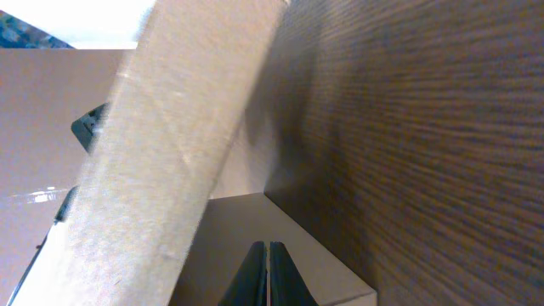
(1) Depth comparison between pixel (103,236) and pixel (312,269): which is farther?
Solution: pixel (312,269)
(2) Is it pixel (289,198) or pixel (146,270) that's farther from the camera?
Solution: pixel (289,198)
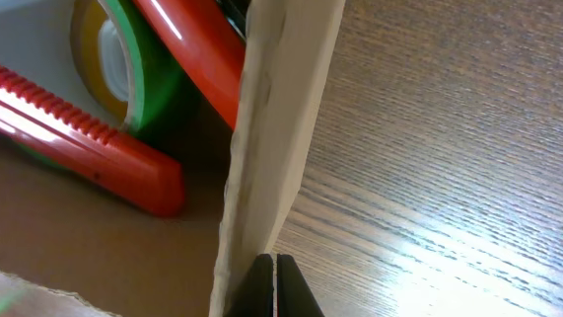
(3) Depth comparison between pixel (4,3) and pixel (21,255): which is farther?
Solution: pixel (4,3)
(4) Is it pixel (149,158) or pixel (255,267) that's farther from the camera?
Solution: pixel (149,158)
